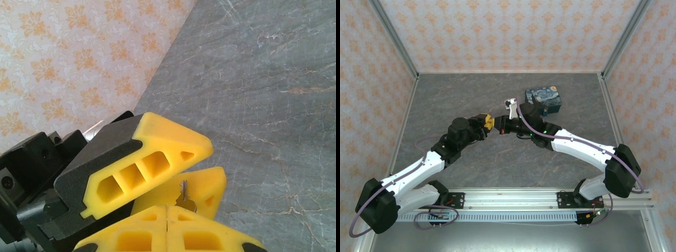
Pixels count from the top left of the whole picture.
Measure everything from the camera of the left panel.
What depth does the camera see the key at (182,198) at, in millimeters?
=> 114 millimetres
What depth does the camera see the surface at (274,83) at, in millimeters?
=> 361 millimetres
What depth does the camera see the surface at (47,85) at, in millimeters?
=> 545 millimetres
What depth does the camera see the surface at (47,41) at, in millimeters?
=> 523 millimetres
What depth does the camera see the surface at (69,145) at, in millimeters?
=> 139 millimetres
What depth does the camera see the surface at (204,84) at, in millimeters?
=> 471 millimetres
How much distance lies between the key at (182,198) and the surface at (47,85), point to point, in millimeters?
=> 535 millimetres
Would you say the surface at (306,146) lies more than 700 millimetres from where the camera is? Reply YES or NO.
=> NO
